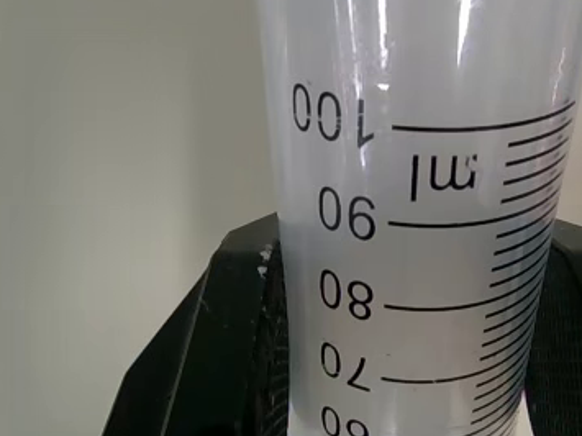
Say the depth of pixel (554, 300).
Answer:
Approx. 7.6 cm
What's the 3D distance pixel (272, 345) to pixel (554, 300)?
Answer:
Approx. 3.4 cm
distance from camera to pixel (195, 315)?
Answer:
Approx. 7.1 cm
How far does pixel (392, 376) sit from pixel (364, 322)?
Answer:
Approx. 0.8 cm
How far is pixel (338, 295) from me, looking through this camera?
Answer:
Approx. 7.3 cm
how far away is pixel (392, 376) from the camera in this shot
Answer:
Approx. 7.5 cm
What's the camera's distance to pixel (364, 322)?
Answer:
Approx. 7.3 cm
